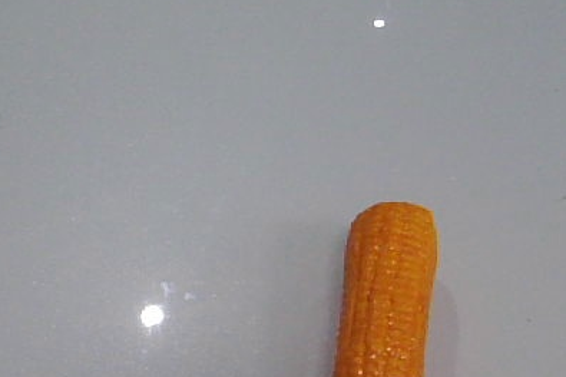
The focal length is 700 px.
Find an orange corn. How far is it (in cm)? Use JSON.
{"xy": [391, 251], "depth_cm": 32.8}
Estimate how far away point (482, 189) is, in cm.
39.8
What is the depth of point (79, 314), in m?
0.369
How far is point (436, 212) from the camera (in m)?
0.391
